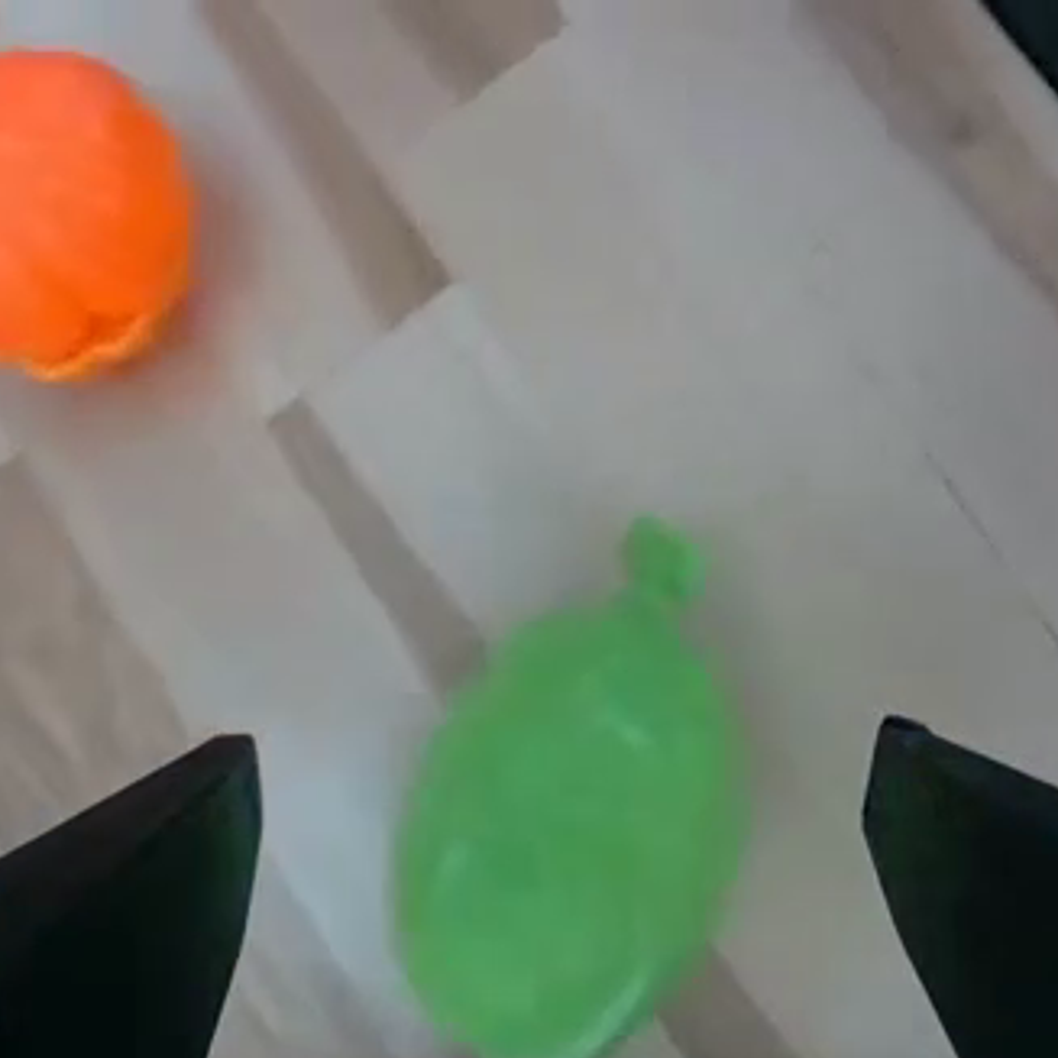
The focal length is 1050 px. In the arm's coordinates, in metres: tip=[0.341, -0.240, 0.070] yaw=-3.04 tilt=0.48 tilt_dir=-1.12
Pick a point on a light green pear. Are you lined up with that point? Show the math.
Light green pear: at (567, 823)
Going straight down, the gripper lands at: (575, 758)
Offset right in the image ~ -0.001 m
Offset up in the image ~ -0.009 m
Image right, in the arm's axes = (cos(yaw), sin(yaw)) = (cos(-3.04), sin(-3.04)) = (-0.995, -0.101)
Image up, in the arm's axes = (-sin(yaw), cos(yaw)) = (0.101, -0.995)
Move = offset right * image right + offset up * image up = -0.001 * (-0.995, -0.101) + (-0.009) * (0.101, -0.995) = (0.000, 0.009) m
Goal = tip + move = (0.341, -0.240) + (0.000, 0.009) = (0.341, -0.231) m
Length of the move = sqrt(0.000**2 + 0.009**2) = 0.009 m
Lined up (within 0.02 m)? 0.009 < 0.02, so yes
